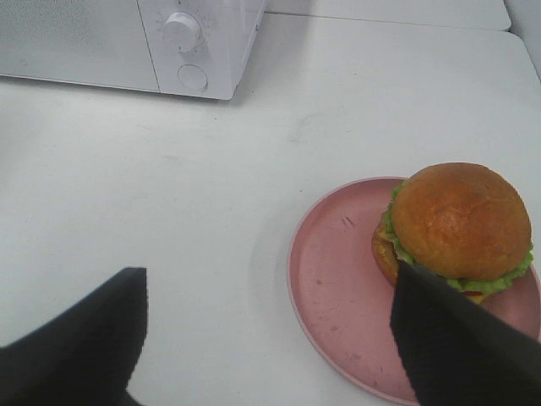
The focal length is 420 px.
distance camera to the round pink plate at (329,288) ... 369 millimeters
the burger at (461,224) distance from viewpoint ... 290 millimeters
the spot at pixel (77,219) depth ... 424 millimeters
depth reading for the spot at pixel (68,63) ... 515 millimeters
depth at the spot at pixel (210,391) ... 321 millimeters
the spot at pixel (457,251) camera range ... 291 millimeters
